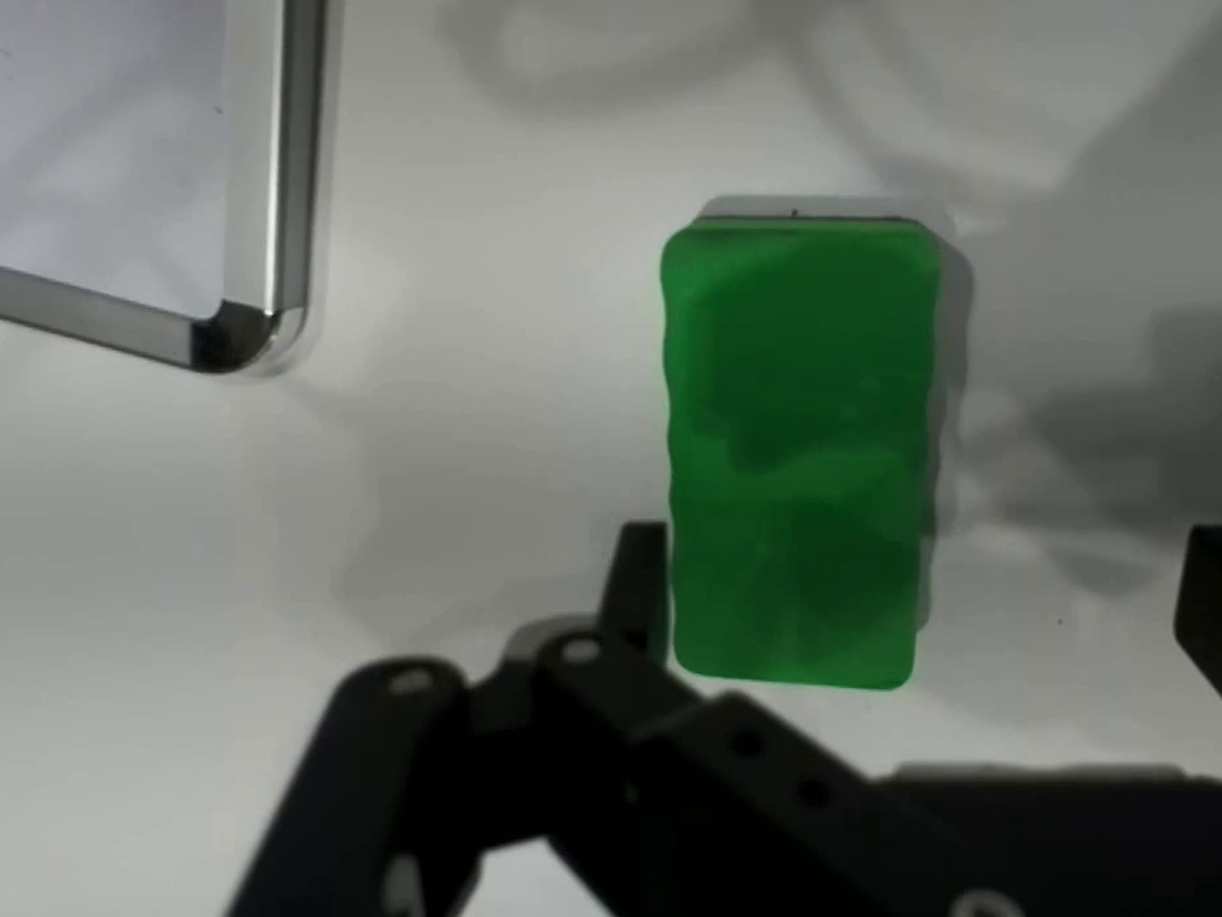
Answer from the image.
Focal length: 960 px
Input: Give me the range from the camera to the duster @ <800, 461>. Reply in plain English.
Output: Its depth is about 201 mm.
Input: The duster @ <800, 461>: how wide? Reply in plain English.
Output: Probably around 55 mm.
